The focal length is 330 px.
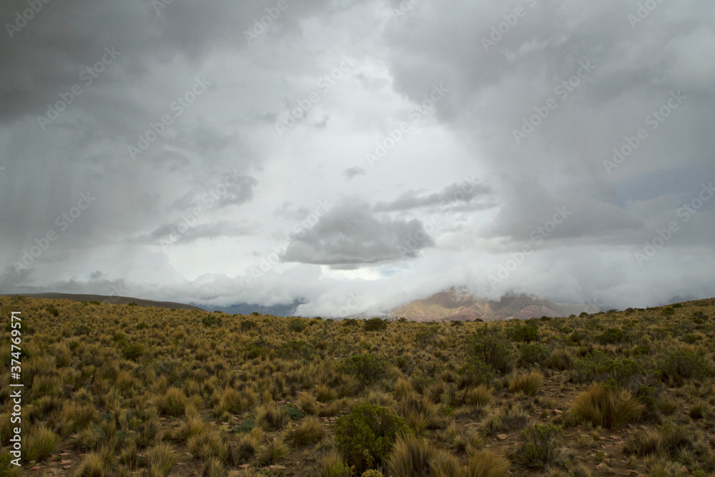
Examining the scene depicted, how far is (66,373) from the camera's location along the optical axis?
33.9 ft

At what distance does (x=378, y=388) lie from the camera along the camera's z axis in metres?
10.8

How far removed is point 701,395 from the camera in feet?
29.1

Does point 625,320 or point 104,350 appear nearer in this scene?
point 104,350

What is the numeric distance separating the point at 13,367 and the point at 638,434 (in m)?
16.2

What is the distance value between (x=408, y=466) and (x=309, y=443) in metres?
2.77

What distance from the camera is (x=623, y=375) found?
30.7 ft

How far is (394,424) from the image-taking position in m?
6.81

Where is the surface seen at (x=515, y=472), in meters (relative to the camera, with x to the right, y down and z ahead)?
(2.75, 4.08, 5.75)

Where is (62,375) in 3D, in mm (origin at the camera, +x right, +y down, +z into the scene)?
(-9025, 4201, 10102)

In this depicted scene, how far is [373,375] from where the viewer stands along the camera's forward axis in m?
11.9

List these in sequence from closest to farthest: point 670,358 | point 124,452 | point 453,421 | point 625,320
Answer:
point 124,452 → point 453,421 → point 670,358 → point 625,320

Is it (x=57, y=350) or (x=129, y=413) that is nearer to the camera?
(x=129, y=413)

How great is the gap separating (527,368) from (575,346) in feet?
18.0

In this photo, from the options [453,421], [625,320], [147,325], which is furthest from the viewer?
[625,320]

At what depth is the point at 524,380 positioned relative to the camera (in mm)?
10523

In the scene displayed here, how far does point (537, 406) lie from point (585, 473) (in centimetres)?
409

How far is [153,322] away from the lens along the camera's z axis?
21984 mm

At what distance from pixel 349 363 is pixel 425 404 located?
418cm

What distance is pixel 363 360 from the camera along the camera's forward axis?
12.1 m

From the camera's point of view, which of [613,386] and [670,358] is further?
[670,358]

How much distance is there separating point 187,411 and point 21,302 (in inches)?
1072

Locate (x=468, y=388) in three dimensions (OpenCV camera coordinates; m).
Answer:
(3.47, 4.68, 10.29)
